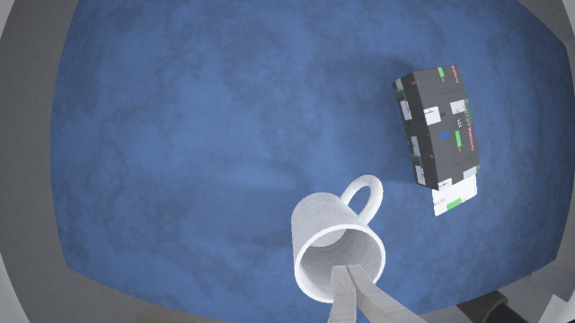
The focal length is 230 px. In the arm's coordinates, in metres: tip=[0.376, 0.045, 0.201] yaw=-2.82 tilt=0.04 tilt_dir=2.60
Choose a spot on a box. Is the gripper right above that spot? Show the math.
Box: at (437, 126)
Where the gripper would land: (316, 210)
Offset right in the image ≈ 0.120 m
Offset up in the image ≈ 0.093 m
Image right, in the arm's axes = (cos(yaw), sin(yaw)) = (cos(-2.82), sin(-2.82)) = (-0.949, -0.316)
Image up, in the arm's axes = (-sin(yaw), cos(yaw)) = (0.316, -0.949)
Move = offset right × image right + offset up × image up = 0.120 × (-0.949, -0.316) + 0.093 × (0.316, -0.949) = (-0.084, -0.126) m
New position = tip + move = (0.376, 0.045) + (-0.084, -0.126) = (0.292, -0.081) m
Distance to move = √((-0.084)² + (-0.126)²) = 0.151 m
Lined up (within 0.02 m)? 0.151 ≥ 0.02, so no
